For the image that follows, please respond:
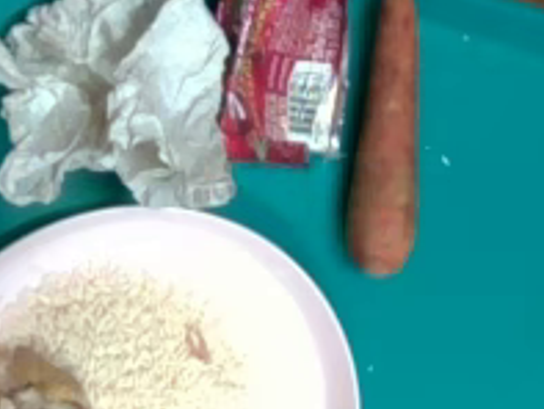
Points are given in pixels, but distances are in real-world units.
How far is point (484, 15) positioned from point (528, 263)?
0.117 m

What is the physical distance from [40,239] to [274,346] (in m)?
0.110

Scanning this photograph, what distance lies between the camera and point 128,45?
0.306 meters

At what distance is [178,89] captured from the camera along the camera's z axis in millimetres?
311

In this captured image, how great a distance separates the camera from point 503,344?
0.426 m

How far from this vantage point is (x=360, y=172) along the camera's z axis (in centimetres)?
36.8

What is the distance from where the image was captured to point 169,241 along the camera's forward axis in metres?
0.343

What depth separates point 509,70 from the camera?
41.5 centimetres

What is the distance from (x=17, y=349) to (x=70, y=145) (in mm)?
85

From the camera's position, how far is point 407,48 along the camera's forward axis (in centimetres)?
36.5

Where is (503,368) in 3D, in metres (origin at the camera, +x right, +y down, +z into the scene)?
(0.108, 0.077, 0.427)

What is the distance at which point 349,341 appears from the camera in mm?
392

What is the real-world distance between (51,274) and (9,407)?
0.051 meters

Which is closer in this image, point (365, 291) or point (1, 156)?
point (1, 156)

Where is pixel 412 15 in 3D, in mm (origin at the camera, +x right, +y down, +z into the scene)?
(56, -76, 369)

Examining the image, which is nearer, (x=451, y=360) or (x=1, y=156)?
(x=1, y=156)

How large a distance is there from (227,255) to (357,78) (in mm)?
94

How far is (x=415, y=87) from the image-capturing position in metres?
0.368

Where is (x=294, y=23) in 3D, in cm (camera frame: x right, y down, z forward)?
(0.8, -7.0, 35.4)

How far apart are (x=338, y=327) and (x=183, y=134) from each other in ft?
0.355
